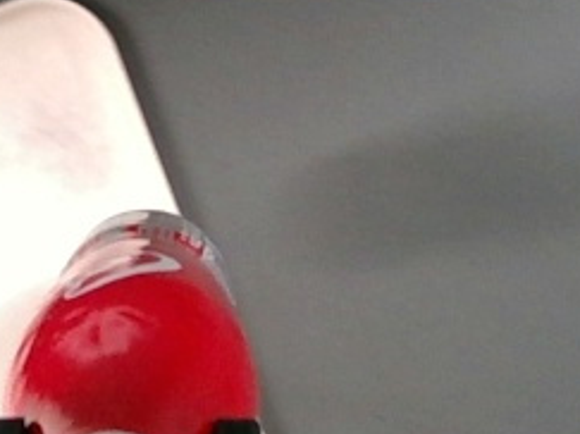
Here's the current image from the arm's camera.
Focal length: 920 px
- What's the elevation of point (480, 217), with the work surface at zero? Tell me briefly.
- Relative to the work surface, the height of point (480, 217) is 0.0 inches.
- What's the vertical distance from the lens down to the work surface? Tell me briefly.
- The camera is 15.9 inches above the work surface.
